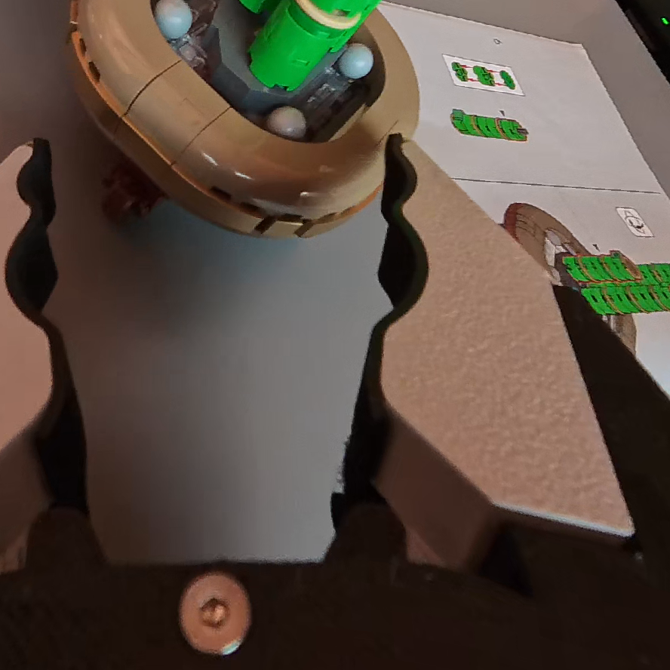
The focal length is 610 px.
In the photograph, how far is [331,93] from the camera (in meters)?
0.156

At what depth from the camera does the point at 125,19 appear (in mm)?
122

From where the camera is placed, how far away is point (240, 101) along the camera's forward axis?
14.0 cm

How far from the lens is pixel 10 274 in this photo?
3.33 inches

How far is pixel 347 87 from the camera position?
16.2cm

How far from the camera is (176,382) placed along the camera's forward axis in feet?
0.534

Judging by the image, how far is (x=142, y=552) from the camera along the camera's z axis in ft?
0.484
